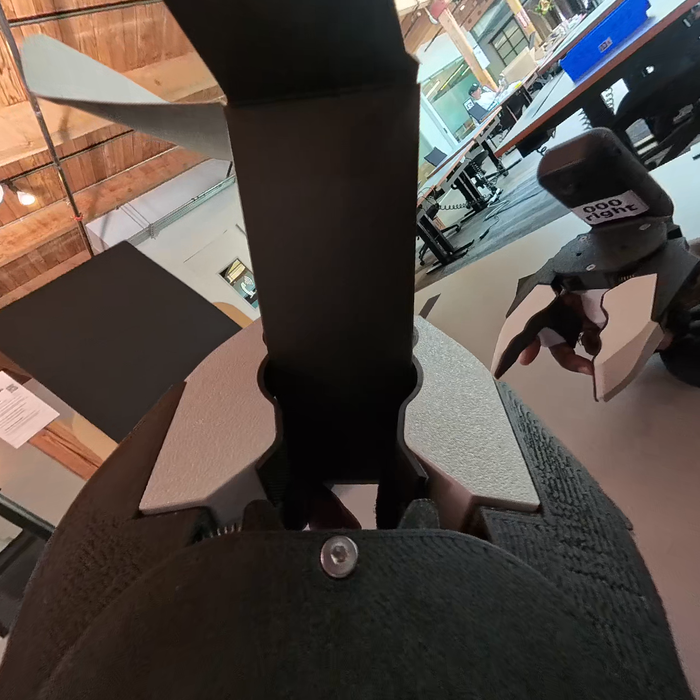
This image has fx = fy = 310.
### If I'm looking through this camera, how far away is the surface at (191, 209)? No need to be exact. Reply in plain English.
4.7 m, roughly.

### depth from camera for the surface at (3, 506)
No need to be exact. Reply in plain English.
1.1 m, roughly.

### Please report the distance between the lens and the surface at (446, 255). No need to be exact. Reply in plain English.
The surface at (446, 255) sits about 3.4 m away.

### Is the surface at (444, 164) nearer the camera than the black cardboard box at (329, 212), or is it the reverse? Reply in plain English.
The black cardboard box at (329, 212), I think.

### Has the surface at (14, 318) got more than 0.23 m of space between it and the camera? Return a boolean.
true

